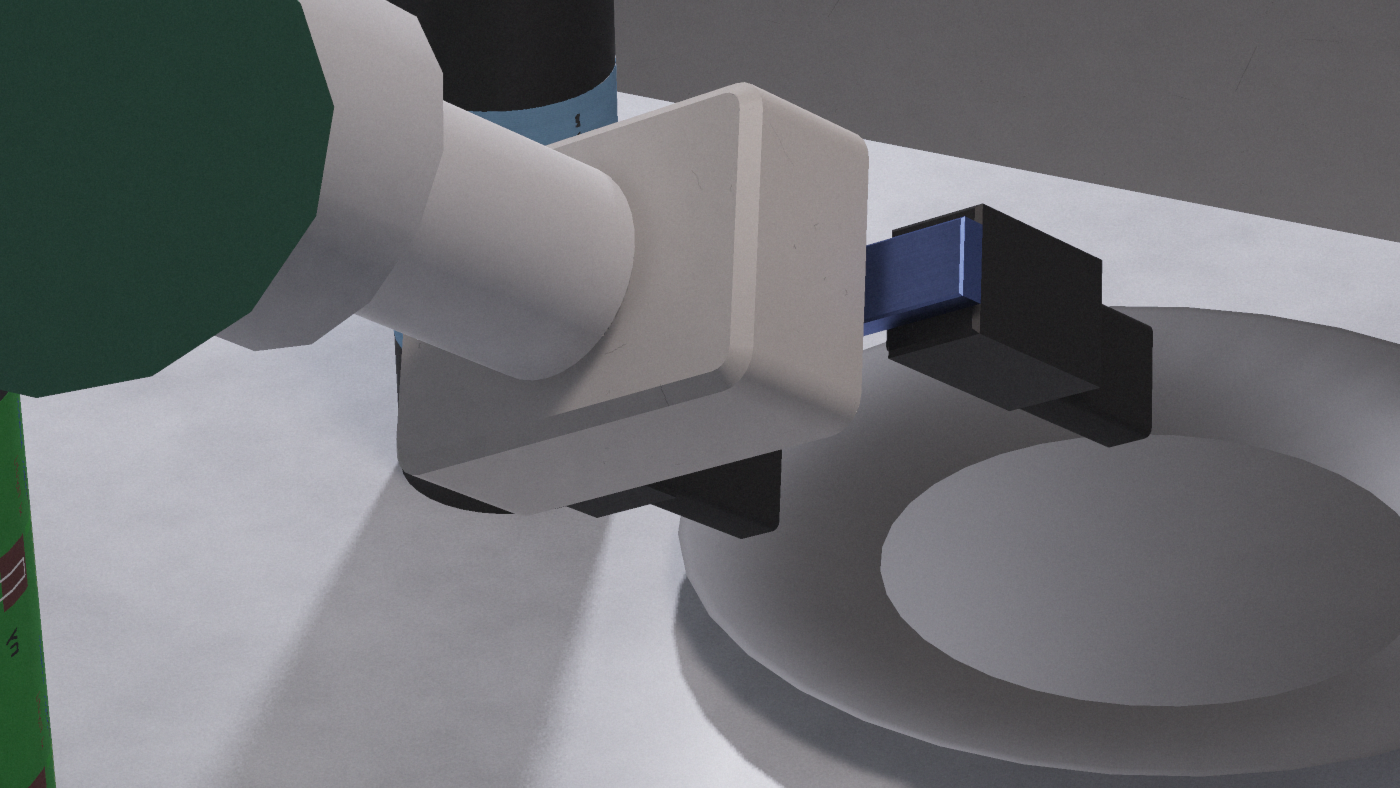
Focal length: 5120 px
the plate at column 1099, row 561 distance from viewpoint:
1.30m
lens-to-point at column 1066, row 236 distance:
1.47m
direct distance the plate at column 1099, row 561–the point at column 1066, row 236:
0.19m
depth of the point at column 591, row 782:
1.22m
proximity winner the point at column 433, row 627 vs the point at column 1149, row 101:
The point at column 433, row 627
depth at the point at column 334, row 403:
1.39m
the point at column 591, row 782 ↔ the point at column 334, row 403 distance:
0.21m
